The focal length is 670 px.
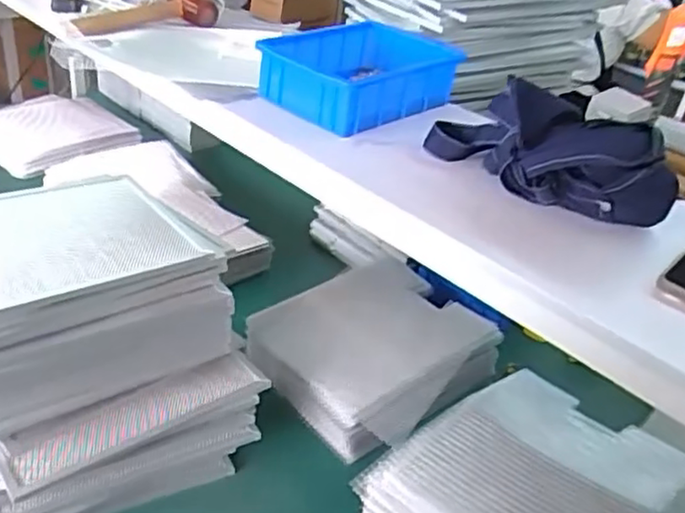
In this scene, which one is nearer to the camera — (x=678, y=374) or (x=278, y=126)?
(x=678, y=374)

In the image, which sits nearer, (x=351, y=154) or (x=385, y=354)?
(x=351, y=154)

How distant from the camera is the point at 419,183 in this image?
0.785 meters

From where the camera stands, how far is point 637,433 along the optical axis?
0.925 metres

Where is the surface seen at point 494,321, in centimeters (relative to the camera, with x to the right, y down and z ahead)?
(25.7, 11.0, 115.8)

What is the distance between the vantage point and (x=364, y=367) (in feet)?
3.324

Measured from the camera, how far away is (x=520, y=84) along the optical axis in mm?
678

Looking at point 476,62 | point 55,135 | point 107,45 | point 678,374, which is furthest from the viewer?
point 55,135

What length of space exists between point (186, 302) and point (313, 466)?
13.94 inches

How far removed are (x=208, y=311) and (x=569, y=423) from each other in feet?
1.677

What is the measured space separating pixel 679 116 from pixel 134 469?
2.423 m

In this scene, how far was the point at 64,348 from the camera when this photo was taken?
724 millimetres

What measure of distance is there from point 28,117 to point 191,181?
2.006 ft

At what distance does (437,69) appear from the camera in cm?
87.9

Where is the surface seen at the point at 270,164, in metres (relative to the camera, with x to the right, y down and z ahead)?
(-0.090, -0.114, 0.825)

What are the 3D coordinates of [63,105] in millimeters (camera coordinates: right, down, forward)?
(-769, -415, 1797)

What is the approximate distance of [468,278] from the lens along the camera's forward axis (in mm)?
645

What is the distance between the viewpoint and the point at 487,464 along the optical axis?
0.834 m

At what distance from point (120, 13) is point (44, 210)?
0.438m

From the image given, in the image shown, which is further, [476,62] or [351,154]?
[476,62]

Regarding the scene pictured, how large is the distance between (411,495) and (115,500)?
37.7cm

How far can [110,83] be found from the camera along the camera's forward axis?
1964 millimetres

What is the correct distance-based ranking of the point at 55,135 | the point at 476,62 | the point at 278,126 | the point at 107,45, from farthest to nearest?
the point at 55,135
the point at 476,62
the point at 107,45
the point at 278,126
